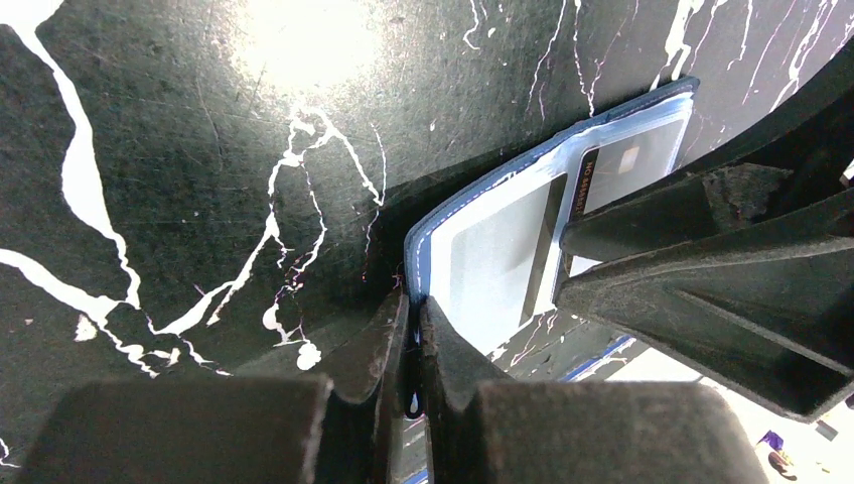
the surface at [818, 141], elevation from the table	0.060 m
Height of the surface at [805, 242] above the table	0.079 m
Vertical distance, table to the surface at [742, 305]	0.076 m
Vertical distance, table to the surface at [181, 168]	0.000 m
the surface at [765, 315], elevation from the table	0.081 m
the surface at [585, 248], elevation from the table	0.019 m
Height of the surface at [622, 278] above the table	0.049 m
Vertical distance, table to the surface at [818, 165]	0.063 m
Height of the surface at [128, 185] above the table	0.000 m
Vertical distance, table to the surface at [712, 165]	0.040 m
